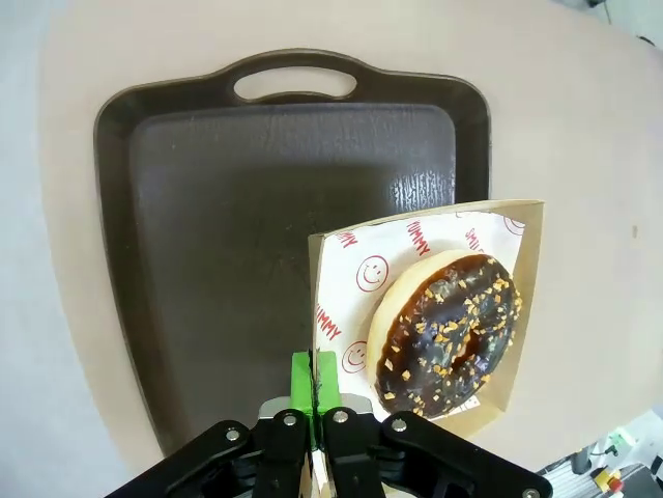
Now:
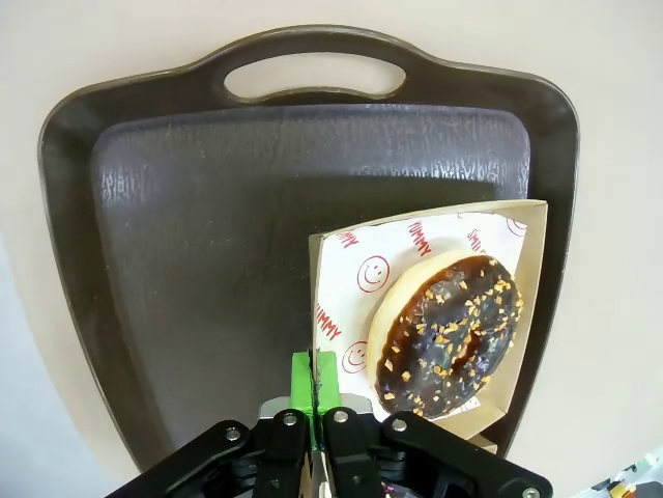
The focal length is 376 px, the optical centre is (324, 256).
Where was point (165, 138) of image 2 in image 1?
[188, 127]
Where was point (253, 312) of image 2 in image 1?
[250, 259]
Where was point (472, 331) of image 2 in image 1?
moved
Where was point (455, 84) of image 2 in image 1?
[393, 86]
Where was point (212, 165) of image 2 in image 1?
[223, 147]
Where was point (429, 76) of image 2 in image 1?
[373, 81]
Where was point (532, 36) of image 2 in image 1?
[454, 49]
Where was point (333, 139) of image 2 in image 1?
[308, 128]
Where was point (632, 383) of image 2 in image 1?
[584, 339]
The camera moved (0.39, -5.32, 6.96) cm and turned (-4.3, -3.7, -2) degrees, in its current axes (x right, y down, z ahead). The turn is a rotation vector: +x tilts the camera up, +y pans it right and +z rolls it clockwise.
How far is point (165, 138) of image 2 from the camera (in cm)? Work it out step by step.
Same point in image 1: (188, 127)
Lens distortion: too large to triangulate
Estimated depth ≈ 17.6 cm
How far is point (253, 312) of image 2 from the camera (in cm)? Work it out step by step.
Same point in image 1: (250, 259)
Lens distortion: small
Without the rotation = (250, 259) rotated by (4.3, 3.7, 2) degrees = (275, 229)
Disparity in y = 229 − 312 = -83 px
Pixels from centre = 229 − 256 = -27 px
Depth = (focal length × move down − pixels from centre × move ahead) / disparity = (376 × (-5.32) − (-27) × 6.96) / (-83) = (-2000.32 − (-187.92)) / (-83) = -1812.4 / (-83) = 21.8 cm
